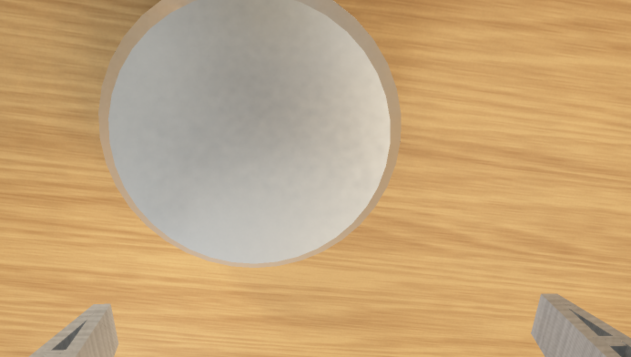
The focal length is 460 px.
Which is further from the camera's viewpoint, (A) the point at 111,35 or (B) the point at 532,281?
(B) the point at 532,281

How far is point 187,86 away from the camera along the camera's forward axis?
12.0cm

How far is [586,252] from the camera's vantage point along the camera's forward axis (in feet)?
0.62

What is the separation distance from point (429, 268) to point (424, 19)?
0.10m

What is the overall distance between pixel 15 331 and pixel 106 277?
0.05m

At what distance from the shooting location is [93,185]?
16.4 cm

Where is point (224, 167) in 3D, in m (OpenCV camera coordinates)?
(-0.026, -0.003, 0.128)

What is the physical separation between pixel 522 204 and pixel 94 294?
0.562 ft

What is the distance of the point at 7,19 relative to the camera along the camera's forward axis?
0.14 metres

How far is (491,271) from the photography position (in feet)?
0.62

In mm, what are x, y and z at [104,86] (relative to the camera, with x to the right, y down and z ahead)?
(-56, -24, 121)

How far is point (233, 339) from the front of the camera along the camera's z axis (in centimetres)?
19.3

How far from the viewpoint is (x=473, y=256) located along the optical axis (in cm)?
18.7

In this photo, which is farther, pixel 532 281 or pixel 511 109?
pixel 532 281

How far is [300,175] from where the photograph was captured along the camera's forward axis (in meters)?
0.13

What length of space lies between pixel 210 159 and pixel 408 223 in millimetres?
86
